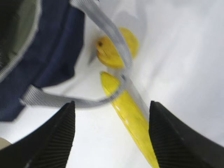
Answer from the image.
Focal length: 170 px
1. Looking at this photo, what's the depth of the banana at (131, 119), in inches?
The banana at (131, 119) sits about 11.4in away.
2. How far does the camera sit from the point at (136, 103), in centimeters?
I'd say 32.7cm.
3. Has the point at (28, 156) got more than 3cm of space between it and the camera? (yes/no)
Yes
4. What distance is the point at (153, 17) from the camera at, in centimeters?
About 33.5cm from the camera.
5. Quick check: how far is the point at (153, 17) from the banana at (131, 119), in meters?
Straight line: 0.197m.
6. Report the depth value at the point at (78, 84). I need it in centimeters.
37.3cm or so.
